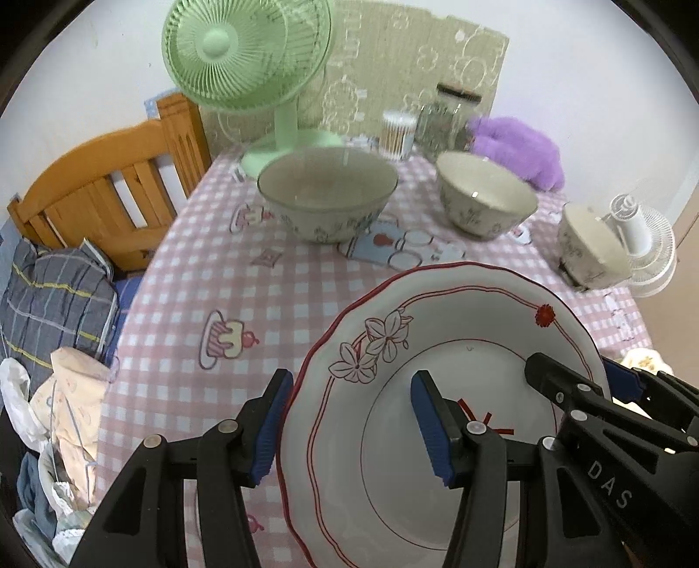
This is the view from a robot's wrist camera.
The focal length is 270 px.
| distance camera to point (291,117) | 31 cm |
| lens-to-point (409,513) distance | 10 cm |
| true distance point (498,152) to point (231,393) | 52 cm |
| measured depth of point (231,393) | 18 cm |
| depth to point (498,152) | 37 cm |
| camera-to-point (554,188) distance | 39 cm |
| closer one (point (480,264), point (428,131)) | point (480,264) |
